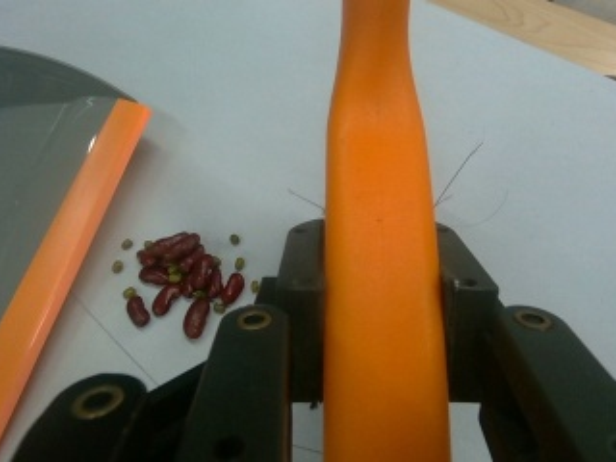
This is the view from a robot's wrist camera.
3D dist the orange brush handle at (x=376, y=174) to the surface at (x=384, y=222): 0.013 m
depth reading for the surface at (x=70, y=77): 0.247 m
